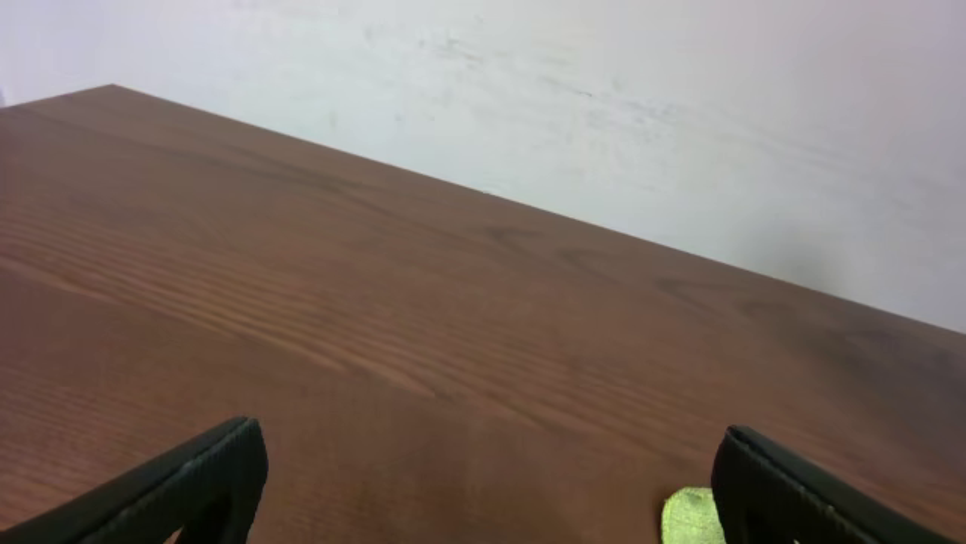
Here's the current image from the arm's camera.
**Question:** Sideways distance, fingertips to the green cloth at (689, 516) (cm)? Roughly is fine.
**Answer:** right 12

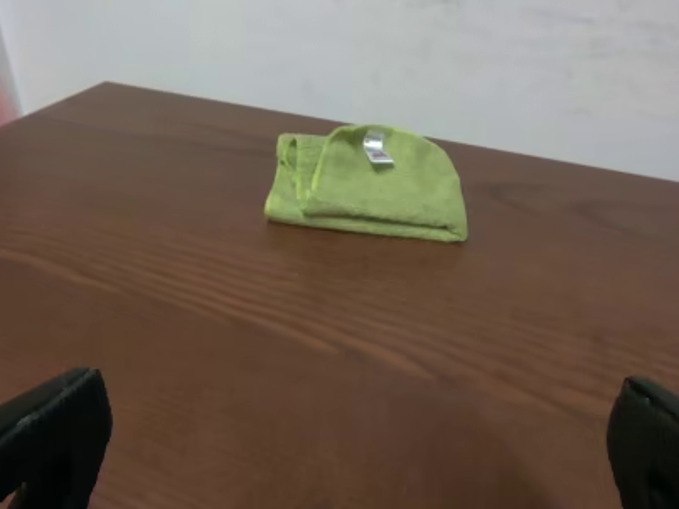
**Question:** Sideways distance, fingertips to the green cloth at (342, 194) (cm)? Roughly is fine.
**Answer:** left 1

